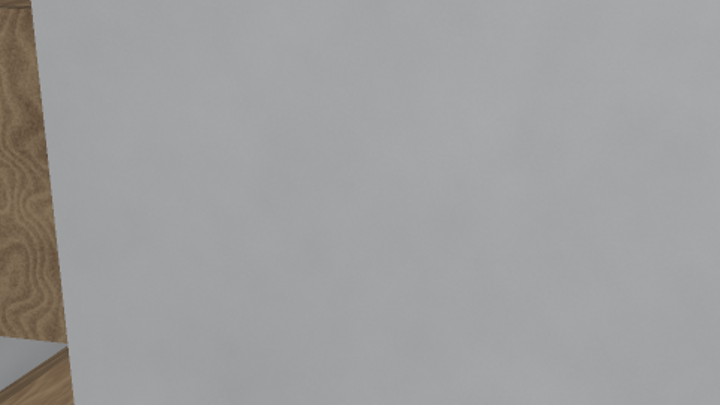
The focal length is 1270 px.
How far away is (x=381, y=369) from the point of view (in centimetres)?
42.0

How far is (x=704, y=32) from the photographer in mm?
357

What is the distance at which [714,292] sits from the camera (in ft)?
1.23

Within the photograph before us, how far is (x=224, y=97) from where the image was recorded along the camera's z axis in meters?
0.41

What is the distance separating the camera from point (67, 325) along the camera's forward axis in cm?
45.8

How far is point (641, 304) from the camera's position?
15.12 inches
